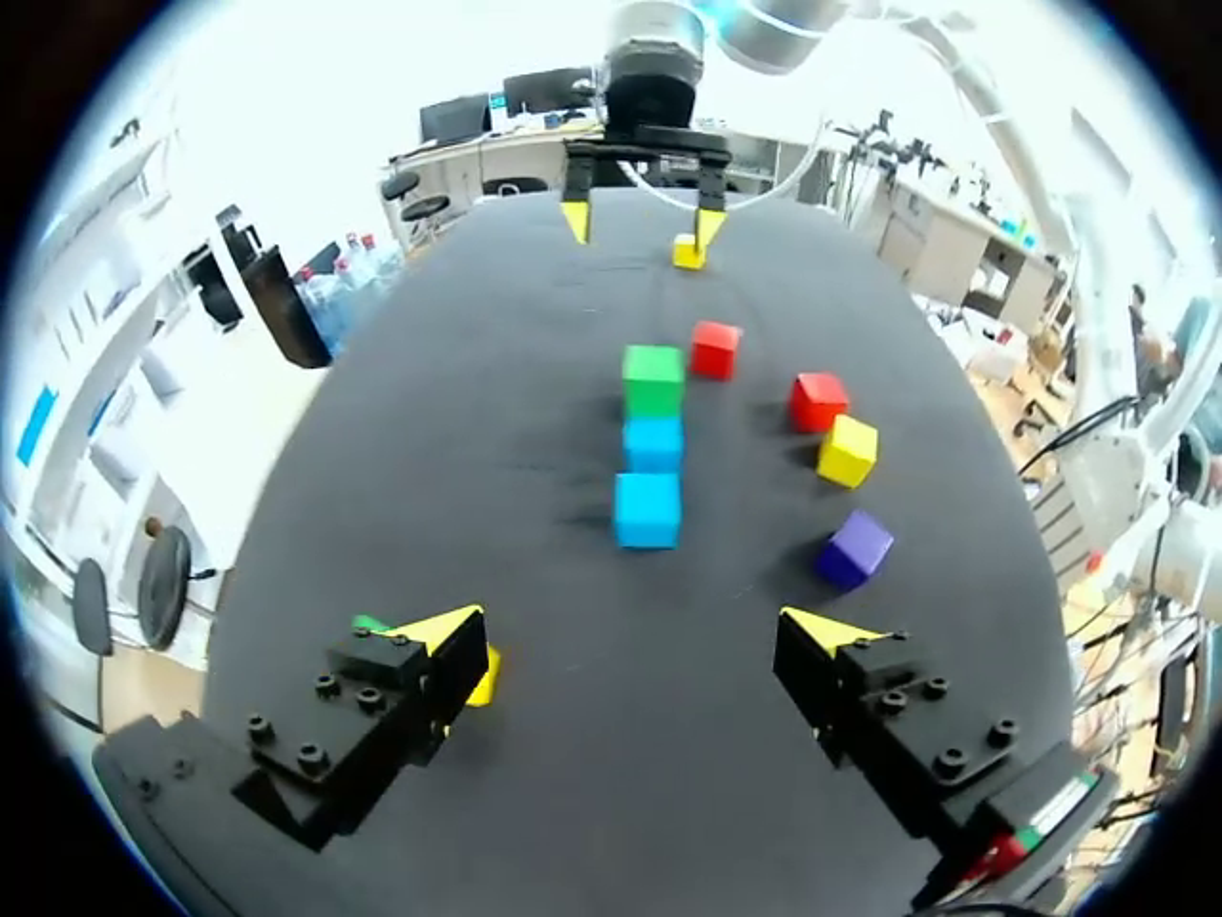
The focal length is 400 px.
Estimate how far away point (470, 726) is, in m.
0.162
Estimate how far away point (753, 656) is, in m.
0.183
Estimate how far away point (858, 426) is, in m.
0.230
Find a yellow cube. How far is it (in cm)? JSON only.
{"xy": [850, 447], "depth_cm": 22.1}
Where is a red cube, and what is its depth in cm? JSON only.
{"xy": [715, 342], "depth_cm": 28.0}
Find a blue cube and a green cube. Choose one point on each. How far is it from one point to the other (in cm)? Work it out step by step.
Blue cube: pixel (646, 497), depth ≈ 20.6 cm
Green cube: pixel (652, 367), depth ≈ 21.8 cm
Offset across the image ≈ 7.1 cm
Depth offset = 21.8 − 20.6 = 1.2 cm
Straight-line distance = √(offset across the image² + depth offset²) = √(7.1² + 1.2²) = 7.2 cm
